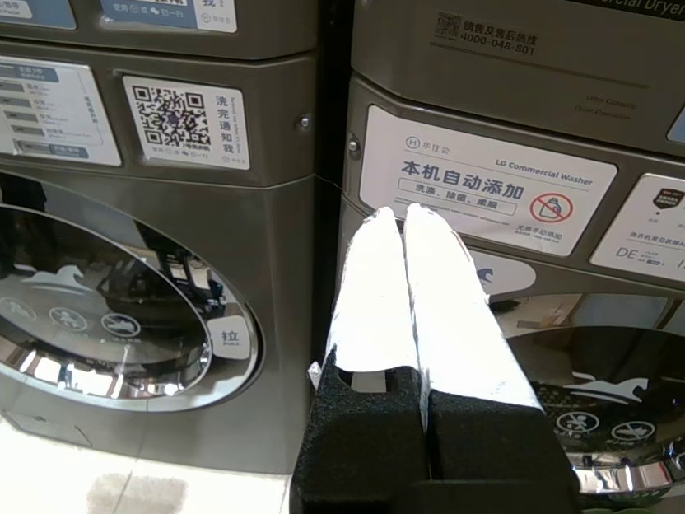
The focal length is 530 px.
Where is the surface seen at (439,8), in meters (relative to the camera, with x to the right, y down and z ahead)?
(0.061, -0.155, 0.331)

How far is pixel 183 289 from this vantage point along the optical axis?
26.08 inches

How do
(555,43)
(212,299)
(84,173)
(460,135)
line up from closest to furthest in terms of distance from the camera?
1. (555,43)
2. (460,135)
3. (84,173)
4. (212,299)

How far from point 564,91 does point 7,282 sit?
28.05 inches

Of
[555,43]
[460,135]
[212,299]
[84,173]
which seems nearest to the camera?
[555,43]

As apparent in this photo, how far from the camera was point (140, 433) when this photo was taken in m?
1.05

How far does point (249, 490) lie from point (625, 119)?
1.06 m

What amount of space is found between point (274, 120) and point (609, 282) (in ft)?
1.08

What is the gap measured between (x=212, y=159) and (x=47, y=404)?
0.74 metres

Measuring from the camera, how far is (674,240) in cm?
42.4

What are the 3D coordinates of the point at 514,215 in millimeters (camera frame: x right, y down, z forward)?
(143, -35, 441)

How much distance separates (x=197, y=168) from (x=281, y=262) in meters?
0.15

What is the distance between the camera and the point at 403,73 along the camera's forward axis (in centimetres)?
37.2

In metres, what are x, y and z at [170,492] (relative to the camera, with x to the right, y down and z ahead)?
(-0.357, 0.489, 1.136)

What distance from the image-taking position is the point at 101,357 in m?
0.84

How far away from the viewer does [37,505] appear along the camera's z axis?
110.8 cm

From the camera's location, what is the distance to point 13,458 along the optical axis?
1.17 m

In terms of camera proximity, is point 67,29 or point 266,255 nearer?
point 67,29

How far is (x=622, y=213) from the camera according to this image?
41.4 cm

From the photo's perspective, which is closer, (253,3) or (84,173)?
(253,3)

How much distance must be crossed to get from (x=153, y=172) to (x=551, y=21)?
1.200 ft

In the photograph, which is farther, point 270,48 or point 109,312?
point 109,312

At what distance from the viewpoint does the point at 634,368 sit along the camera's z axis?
613 mm
